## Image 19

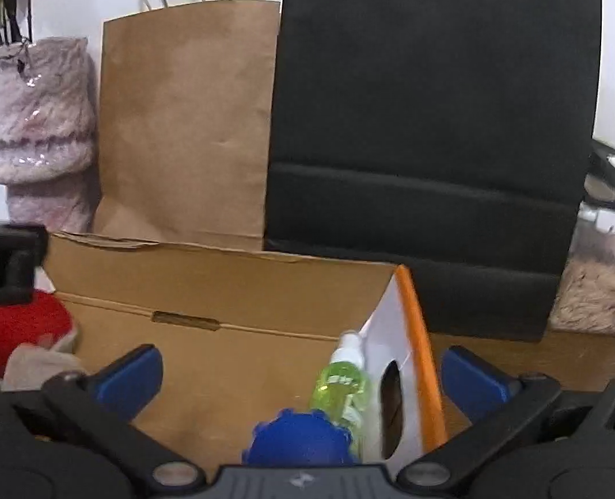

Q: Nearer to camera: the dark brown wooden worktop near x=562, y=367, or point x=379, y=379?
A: point x=379, y=379
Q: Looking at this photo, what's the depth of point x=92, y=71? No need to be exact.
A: approx. 43 cm
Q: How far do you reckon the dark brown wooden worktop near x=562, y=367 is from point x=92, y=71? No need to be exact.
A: approx. 58 cm
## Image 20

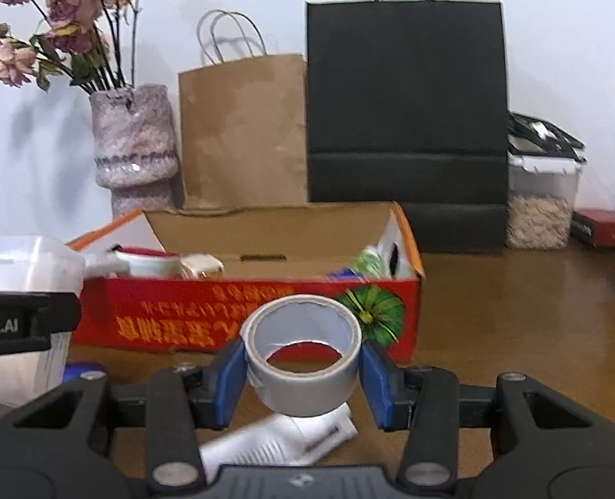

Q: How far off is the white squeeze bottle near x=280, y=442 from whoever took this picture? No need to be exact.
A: approx. 21 cm
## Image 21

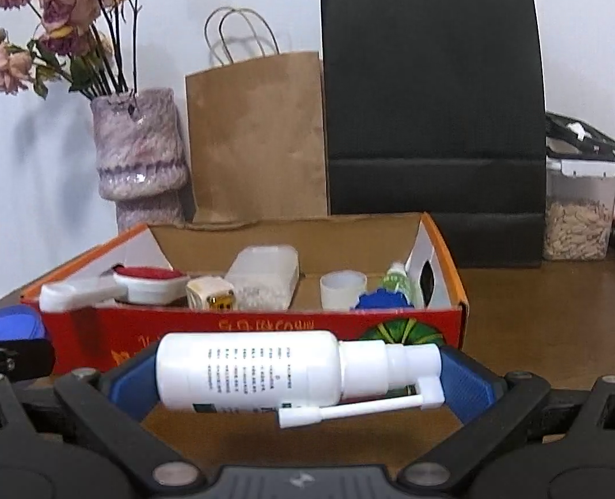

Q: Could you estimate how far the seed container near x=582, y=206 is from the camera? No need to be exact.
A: approx. 45 cm
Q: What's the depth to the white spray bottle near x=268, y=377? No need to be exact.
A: approx. 12 cm
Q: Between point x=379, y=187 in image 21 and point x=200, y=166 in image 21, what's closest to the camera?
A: point x=379, y=187 in image 21
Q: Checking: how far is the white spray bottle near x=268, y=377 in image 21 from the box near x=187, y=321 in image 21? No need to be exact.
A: approx. 16 cm
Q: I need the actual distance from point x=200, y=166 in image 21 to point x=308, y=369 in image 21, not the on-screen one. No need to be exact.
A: approx. 53 cm
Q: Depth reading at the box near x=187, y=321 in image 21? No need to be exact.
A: approx. 26 cm
